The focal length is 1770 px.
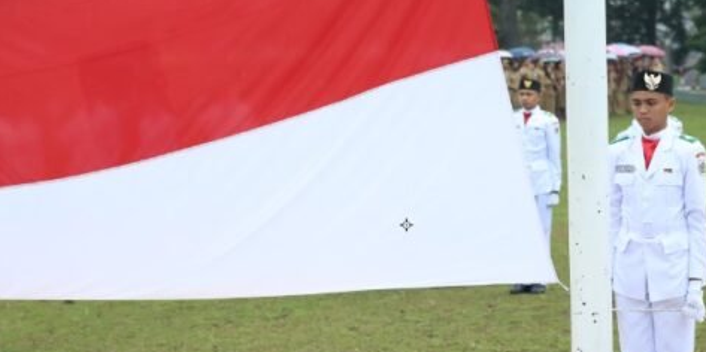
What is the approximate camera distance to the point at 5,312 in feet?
47.2

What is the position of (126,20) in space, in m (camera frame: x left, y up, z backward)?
(0.84, 0.58, -6.56)

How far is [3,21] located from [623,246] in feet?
9.42

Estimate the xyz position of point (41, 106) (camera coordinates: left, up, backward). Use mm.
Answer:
(1176, 262, -6704)

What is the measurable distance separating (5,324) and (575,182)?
853 cm

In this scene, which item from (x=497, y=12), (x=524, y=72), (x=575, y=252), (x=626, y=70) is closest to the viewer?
(x=575, y=252)

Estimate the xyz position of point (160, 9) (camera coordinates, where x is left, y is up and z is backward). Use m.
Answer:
(0.70, 0.61, -6.51)

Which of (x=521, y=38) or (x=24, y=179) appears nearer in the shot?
(x=24, y=179)

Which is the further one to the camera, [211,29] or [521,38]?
[521,38]

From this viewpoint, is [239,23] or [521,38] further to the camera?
[521,38]

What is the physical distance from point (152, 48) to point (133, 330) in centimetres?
683

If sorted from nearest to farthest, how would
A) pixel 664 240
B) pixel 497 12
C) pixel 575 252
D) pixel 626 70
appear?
1. pixel 575 252
2. pixel 664 240
3. pixel 626 70
4. pixel 497 12

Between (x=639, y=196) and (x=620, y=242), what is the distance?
224 millimetres

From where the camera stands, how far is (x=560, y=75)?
143ft

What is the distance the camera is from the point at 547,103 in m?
42.7

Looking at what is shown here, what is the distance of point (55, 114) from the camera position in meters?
6.69

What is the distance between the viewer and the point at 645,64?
48053 millimetres

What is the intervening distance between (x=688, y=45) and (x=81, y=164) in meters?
63.0

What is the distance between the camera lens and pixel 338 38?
20.8 feet

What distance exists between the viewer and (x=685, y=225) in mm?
7804

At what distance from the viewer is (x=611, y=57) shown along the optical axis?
48813 mm

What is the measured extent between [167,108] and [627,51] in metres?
43.1

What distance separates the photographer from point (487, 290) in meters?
14.9
